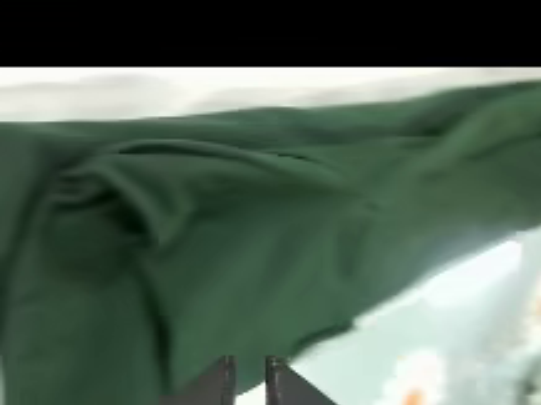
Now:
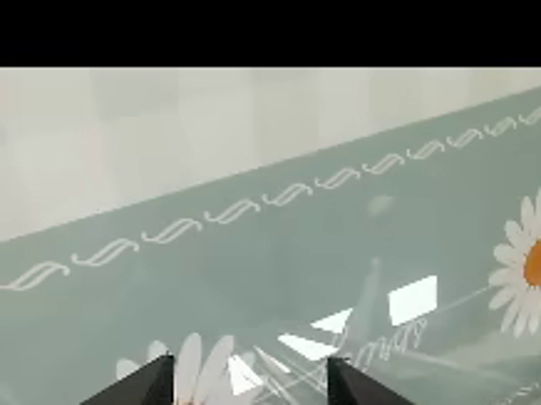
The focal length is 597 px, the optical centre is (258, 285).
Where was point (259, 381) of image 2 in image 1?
out of view
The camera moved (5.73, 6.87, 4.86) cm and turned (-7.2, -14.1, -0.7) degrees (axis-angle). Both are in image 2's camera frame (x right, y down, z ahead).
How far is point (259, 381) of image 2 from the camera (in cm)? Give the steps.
In image 1: out of view, so can't triangulate
Estimated depth ≈ 34.3 cm
